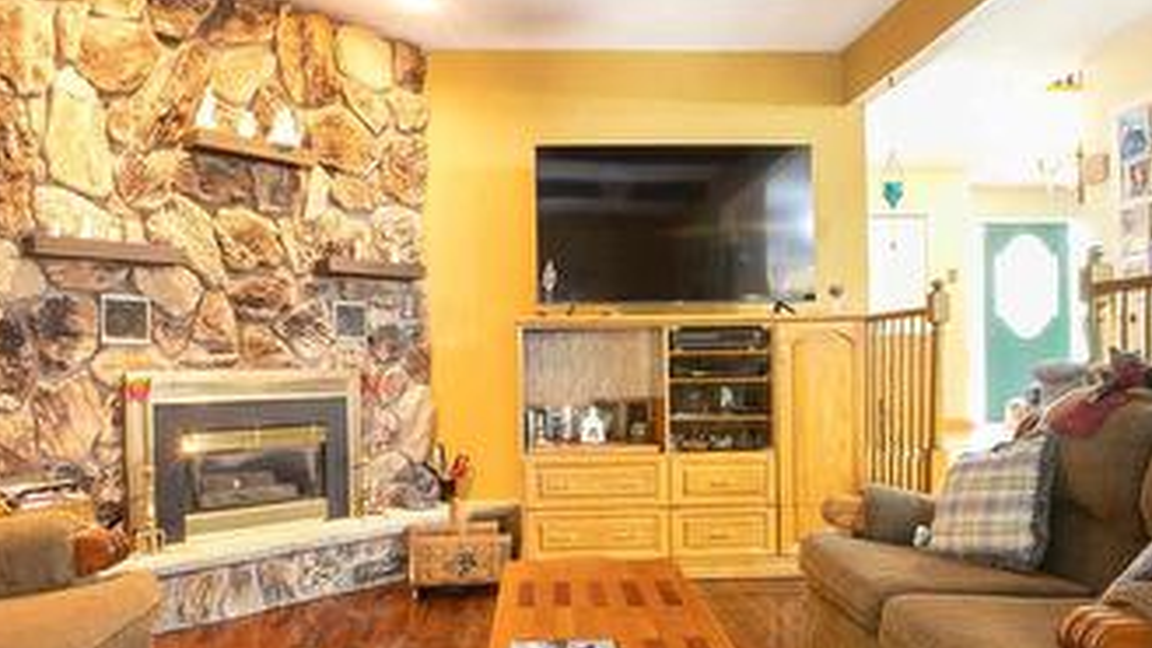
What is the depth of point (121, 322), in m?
3.436
